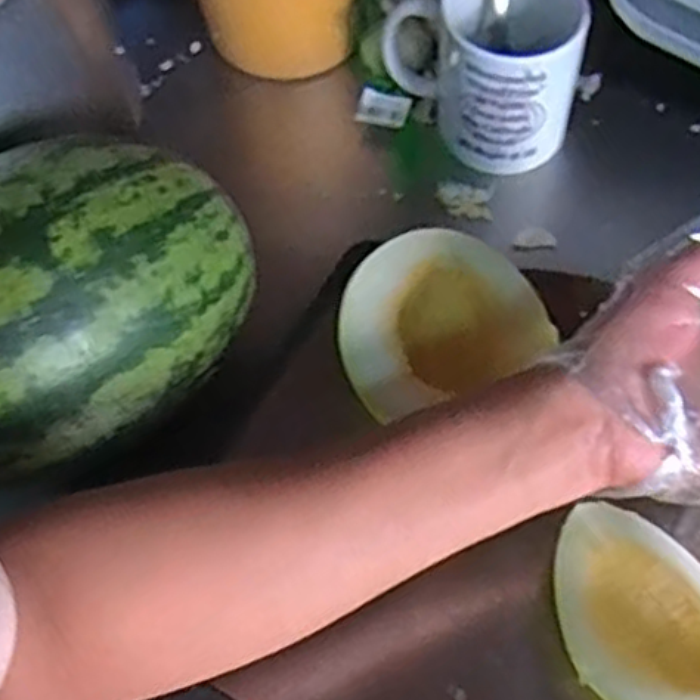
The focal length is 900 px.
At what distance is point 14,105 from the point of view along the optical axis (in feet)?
1.477

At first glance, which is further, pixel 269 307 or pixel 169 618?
pixel 269 307

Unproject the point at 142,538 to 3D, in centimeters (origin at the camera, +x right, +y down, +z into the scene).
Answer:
(-7.0, 6.4, 31.1)

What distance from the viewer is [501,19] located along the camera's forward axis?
0.534 m

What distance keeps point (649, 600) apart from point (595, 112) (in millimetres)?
343

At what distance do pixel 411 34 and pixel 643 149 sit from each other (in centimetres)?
16.6

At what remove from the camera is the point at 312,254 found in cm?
54.1

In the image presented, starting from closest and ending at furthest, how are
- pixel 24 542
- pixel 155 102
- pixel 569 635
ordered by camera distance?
pixel 24 542
pixel 569 635
pixel 155 102

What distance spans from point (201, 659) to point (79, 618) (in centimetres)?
5.0

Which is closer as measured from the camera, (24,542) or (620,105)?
(24,542)

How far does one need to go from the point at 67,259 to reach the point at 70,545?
0.125 meters

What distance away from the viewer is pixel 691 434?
314 mm

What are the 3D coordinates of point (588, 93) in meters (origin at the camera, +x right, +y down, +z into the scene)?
(0.156, -0.167, 0.579)

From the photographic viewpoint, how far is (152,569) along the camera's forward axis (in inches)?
12.03

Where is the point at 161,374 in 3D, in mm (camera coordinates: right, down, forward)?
(-82, 11, 403)

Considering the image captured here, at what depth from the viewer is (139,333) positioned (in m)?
0.389

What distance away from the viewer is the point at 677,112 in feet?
1.836

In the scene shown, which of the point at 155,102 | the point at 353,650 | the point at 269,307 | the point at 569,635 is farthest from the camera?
the point at 155,102

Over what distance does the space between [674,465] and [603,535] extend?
0.058 metres

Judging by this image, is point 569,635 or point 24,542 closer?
point 24,542

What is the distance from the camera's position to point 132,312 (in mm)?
386

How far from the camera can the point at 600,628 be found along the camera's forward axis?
1.172ft

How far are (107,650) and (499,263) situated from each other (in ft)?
0.787
